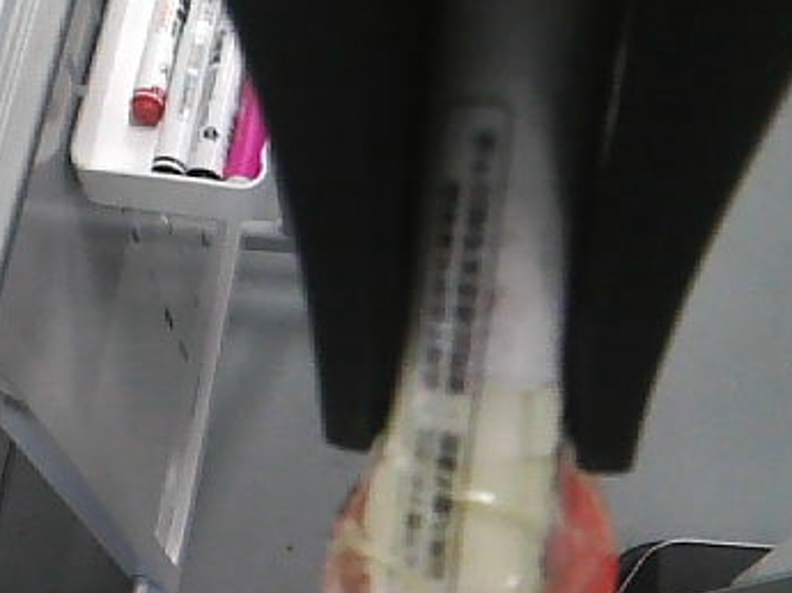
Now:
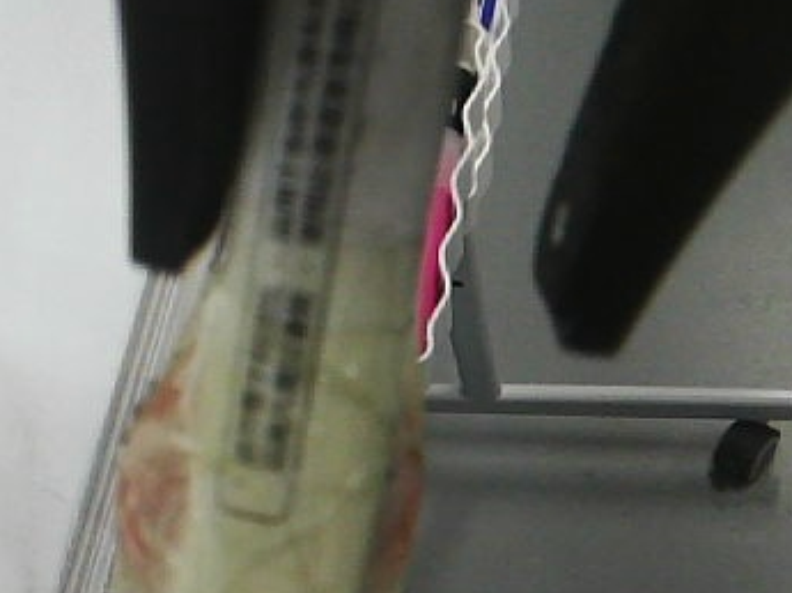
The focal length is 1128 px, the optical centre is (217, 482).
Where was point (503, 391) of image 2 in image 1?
hidden
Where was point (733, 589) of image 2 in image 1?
hidden
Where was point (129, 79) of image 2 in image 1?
moved
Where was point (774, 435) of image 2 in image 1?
hidden
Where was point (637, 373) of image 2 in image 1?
hidden
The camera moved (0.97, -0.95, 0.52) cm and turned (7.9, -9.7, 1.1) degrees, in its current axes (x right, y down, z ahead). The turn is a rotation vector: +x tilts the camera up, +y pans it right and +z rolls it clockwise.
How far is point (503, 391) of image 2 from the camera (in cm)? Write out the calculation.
Match in image 1: hidden, so can't triangulate
Depth ≈ 117.7 cm
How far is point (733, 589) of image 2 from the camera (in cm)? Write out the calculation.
Match in image 1: hidden, so can't triangulate
Depth ≈ 108.6 cm
